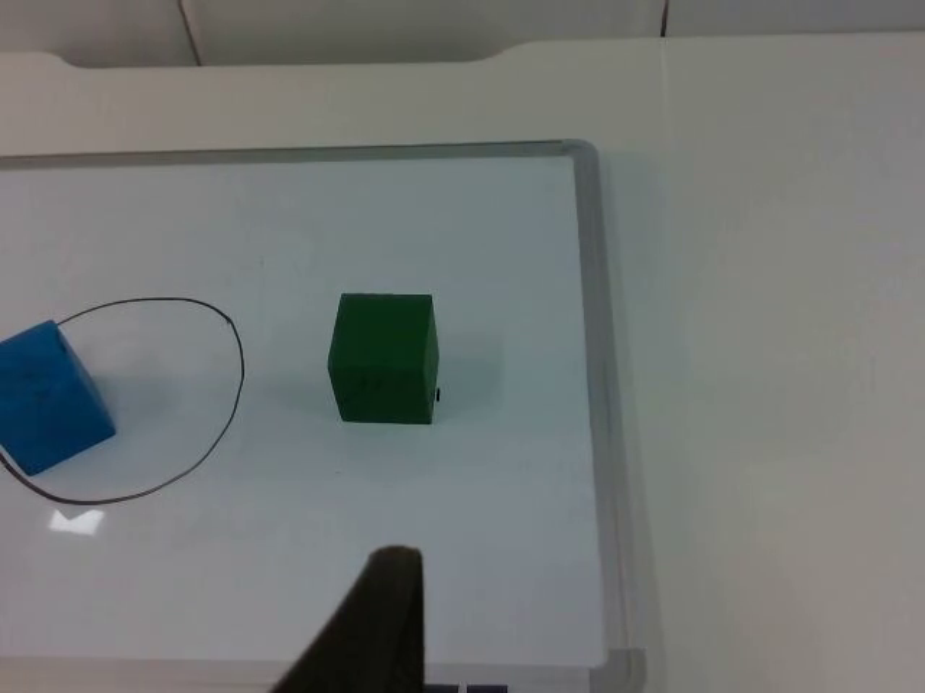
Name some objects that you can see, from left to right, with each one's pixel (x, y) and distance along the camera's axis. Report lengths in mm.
blue cube: [52, 412], 441 mm
whiteboard: [249, 555], 425 mm
green cube: [383, 357], 433 mm

